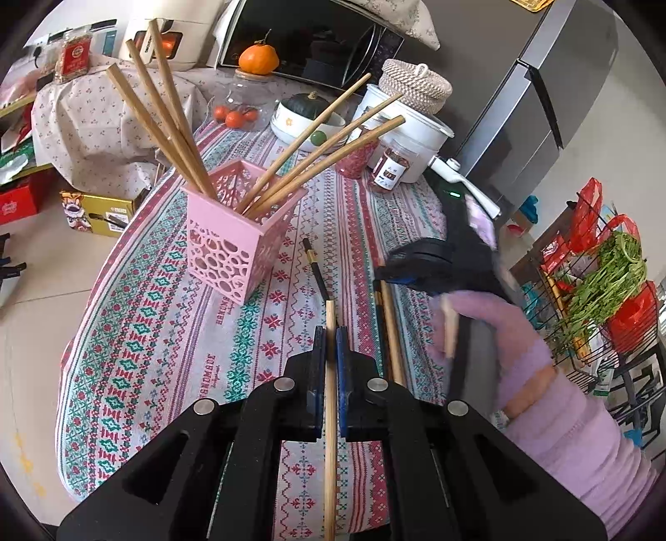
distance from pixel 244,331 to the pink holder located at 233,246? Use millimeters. about 81 mm
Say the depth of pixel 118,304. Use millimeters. about 168 mm
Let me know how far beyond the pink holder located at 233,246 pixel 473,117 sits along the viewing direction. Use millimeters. about 384 mm
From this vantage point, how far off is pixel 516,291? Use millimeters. about 184 mm
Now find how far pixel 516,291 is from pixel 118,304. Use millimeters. about 355 mm
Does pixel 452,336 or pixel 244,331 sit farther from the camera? pixel 244,331
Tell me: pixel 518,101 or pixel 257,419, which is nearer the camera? pixel 257,419
